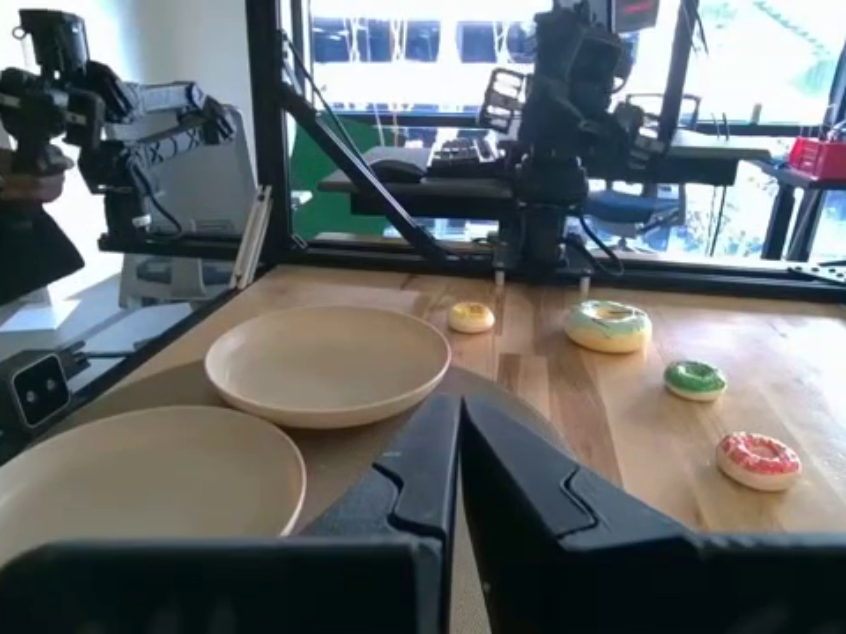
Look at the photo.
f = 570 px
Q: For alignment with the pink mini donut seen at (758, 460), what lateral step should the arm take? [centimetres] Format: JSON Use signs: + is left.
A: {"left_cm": -21.8}
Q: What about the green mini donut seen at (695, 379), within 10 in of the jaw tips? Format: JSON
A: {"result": false}
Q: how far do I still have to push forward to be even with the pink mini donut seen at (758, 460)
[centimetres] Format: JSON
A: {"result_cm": 21.9}
